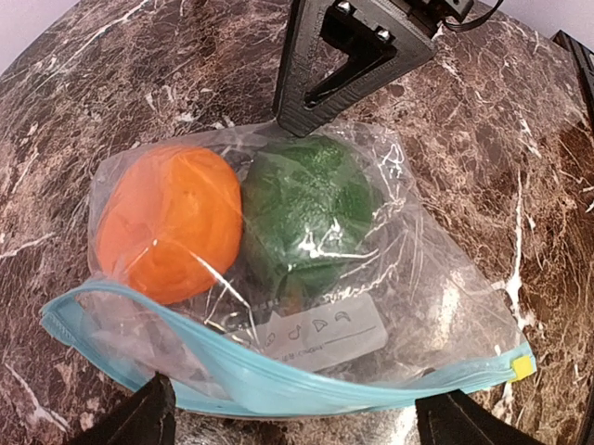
To group a napkin with the orange near (172, 213), which side of the photo, left or right, should it be placed on?
left
Tapping the orange near (172, 213) on its left edge sends it which way, toward the centre or away from the centre of the image?
toward the centre
